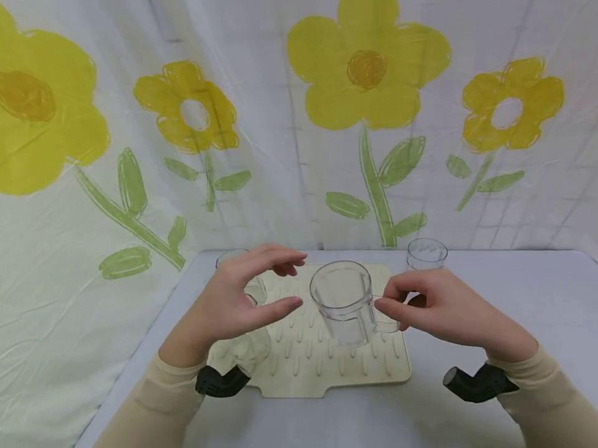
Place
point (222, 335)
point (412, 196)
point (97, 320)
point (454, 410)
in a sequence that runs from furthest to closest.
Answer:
point (412, 196)
point (97, 320)
point (454, 410)
point (222, 335)

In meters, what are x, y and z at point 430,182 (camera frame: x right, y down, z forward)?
(0.286, -0.100, 0.616)

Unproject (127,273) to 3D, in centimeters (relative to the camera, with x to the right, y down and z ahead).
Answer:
(-30.3, 9.9, 55.8)

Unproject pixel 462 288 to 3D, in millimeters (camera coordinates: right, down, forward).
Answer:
(185, 82, 317)

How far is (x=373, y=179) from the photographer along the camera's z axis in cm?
64.1

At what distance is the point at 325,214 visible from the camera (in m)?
0.71

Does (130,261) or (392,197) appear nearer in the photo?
(130,261)

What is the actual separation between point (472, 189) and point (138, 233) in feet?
2.27

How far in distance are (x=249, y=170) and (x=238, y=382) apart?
44.9 centimetres

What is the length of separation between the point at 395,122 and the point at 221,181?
388mm

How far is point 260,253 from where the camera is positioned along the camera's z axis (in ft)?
1.19

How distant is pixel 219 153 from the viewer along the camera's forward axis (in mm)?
630

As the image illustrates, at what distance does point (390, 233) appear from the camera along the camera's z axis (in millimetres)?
728

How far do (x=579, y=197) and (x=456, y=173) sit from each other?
281 millimetres

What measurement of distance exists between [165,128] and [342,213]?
0.41 metres

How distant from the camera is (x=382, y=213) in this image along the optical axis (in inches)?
27.28

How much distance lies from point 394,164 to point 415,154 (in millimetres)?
48

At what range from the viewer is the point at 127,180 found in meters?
0.57

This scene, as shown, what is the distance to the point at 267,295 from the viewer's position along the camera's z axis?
66.3cm

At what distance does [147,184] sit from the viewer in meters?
0.61

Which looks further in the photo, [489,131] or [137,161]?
[137,161]

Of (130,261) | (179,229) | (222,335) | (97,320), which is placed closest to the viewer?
(222,335)

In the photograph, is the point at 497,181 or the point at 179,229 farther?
the point at 179,229
